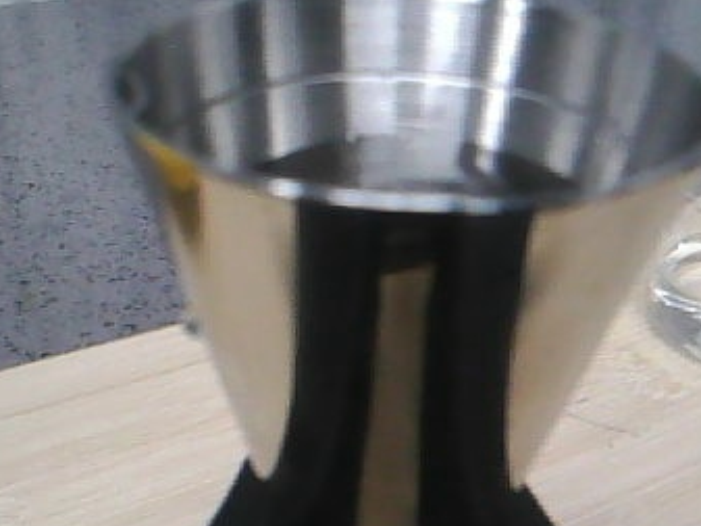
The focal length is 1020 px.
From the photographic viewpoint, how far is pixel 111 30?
0.489 metres

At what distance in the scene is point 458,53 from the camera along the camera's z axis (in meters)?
0.103

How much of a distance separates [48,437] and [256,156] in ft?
0.443

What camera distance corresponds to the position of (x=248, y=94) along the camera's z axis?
97 millimetres

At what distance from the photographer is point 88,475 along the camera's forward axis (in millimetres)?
205

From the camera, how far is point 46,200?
13.43 inches

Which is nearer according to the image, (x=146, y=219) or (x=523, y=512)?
(x=523, y=512)

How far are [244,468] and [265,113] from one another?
34mm

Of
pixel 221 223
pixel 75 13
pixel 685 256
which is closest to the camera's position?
pixel 221 223

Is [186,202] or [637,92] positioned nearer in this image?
[186,202]

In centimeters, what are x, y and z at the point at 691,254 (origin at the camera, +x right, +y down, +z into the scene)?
(9.3, -0.2, 27.7)

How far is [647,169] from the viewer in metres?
0.088

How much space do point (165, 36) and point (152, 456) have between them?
137 mm

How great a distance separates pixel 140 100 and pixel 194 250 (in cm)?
2.0

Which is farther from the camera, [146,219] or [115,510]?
[146,219]

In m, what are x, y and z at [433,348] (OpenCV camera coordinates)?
(0.005, 0.005, 0.063)

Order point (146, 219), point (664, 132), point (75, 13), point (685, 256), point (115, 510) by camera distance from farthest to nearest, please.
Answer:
point (75, 13) → point (146, 219) → point (685, 256) → point (115, 510) → point (664, 132)

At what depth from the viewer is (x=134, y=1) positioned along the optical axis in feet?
1.736

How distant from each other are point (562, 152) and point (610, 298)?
0.035 metres

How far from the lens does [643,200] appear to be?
0.061 m

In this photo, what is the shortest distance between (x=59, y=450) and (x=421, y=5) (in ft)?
0.467

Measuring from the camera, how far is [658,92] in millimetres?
91

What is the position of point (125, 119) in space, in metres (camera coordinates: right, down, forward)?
(-0.016, -0.010, 0.074)
